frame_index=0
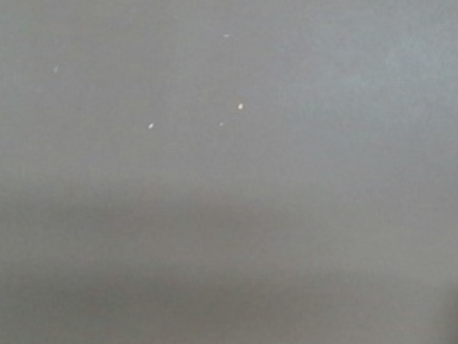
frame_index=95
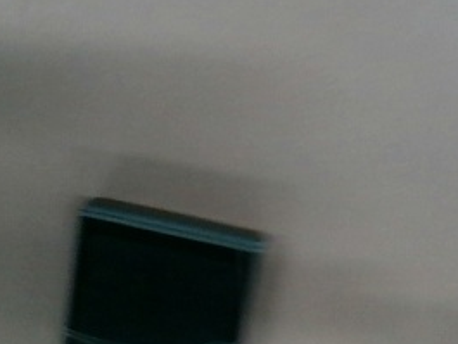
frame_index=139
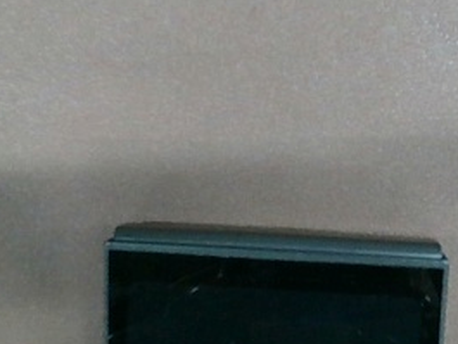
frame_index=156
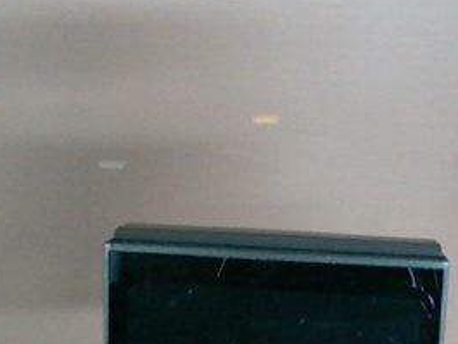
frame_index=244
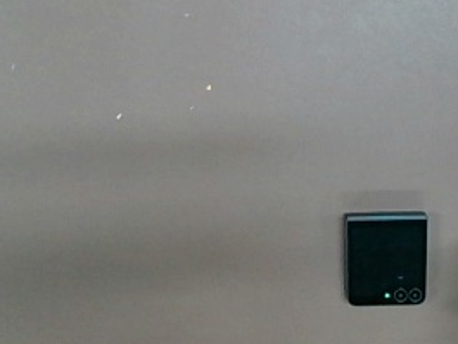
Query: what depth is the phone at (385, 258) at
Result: 22.6 inches
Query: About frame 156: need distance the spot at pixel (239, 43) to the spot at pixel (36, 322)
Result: 7.4 inches
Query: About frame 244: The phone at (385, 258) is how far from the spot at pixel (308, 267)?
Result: 2.8 inches
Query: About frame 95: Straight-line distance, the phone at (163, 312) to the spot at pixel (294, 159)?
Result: 3.1 inches
